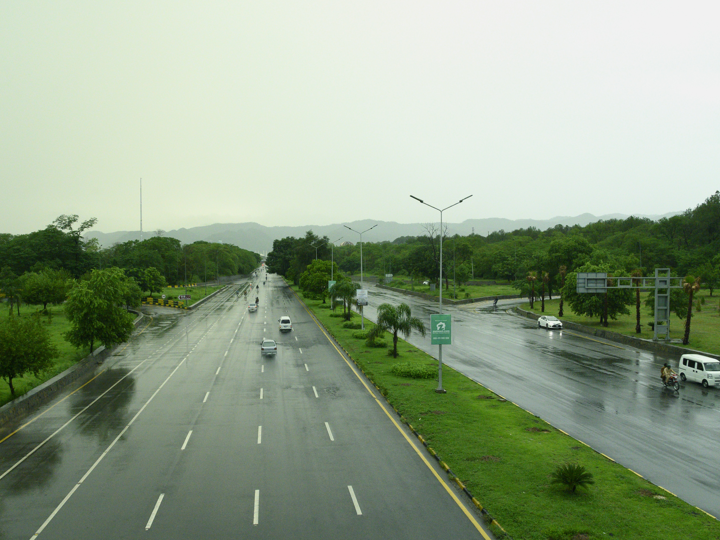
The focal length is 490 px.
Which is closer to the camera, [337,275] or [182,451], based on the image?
[182,451]

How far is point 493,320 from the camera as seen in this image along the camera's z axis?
62.1 meters

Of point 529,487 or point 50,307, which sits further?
point 50,307

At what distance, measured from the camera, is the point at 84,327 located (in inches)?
1445

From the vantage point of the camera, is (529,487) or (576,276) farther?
(576,276)

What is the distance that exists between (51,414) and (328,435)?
15.1m

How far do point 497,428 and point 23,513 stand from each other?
1709 centimetres

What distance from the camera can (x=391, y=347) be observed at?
4015 cm

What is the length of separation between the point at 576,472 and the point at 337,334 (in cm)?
3485

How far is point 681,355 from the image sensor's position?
36312 mm

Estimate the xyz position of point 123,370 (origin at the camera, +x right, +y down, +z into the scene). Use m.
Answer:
(-17.31, 7.38, 34.80)

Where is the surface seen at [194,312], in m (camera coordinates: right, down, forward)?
(-25.25, 6.62, 73.32)

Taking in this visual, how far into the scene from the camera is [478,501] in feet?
47.0

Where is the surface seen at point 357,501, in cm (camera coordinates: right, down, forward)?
(-9, 694, 1458)

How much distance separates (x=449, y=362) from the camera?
3578cm

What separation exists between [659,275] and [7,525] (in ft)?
200

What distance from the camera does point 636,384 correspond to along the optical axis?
1178 inches

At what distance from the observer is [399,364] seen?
109 ft

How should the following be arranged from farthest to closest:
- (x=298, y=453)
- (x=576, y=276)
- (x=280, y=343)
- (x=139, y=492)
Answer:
(x=576, y=276)
(x=280, y=343)
(x=298, y=453)
(x=139, y=492)

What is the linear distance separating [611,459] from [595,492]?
337cm

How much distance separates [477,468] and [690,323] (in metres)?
41.6

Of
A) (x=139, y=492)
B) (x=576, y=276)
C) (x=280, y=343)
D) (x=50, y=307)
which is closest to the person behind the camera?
(x=139, y=492)

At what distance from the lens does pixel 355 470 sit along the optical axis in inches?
663
